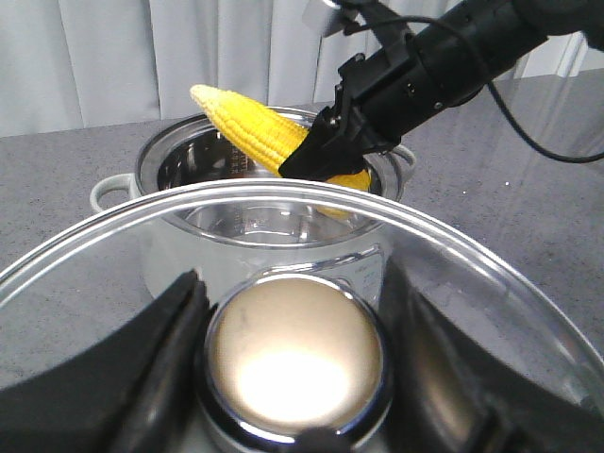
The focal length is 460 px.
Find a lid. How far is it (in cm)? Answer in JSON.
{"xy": [284, 284], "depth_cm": 11.3}
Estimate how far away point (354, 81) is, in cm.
33.6
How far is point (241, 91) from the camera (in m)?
0.805
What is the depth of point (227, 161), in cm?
50.7
